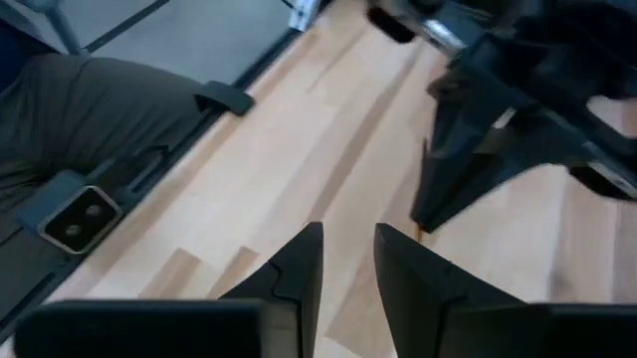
Between the point at (384, 55) and the point at (319, 135), the more distant from the lens is the point at (384, 55).
Between the point at (471, 235) and the point at (374, 35), the more distant from the lens is the point at (374, 35).
Between the point at (414, 18) and the point at (69, 269), the more distant from the lens is the point at (69, 269).
